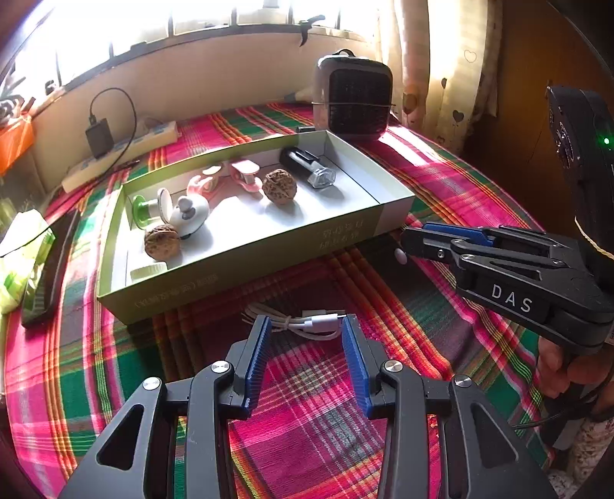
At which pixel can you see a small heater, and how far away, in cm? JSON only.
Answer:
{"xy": [353, 100], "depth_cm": 26.1}

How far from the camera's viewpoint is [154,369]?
112 mm

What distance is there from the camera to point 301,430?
10.0 centimetres

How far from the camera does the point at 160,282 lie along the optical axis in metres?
0.116

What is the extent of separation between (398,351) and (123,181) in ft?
1.243

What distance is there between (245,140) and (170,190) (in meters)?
0.152

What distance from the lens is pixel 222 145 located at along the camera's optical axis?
30.3cm

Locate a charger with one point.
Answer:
(99, 137)

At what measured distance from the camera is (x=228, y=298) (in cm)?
14.8

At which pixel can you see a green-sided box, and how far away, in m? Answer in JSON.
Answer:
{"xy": [246, 253], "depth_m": 0.134}

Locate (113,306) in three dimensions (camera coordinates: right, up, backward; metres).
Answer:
(-0.119, -0.028, -0.108)

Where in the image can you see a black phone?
(52,269)

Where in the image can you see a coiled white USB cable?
(303, 324)

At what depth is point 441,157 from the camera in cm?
32.7

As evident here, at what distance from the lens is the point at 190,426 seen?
0.155ft

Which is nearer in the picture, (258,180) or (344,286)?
(344,286)

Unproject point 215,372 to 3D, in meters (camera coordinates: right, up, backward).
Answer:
(-0.032, -0.039, -0.072)

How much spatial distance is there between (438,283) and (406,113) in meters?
0.440

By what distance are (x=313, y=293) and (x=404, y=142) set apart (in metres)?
0.341

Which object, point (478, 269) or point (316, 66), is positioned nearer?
point (478, 269)

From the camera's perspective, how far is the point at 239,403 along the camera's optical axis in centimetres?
6.4

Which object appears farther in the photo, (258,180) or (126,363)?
(258,180)
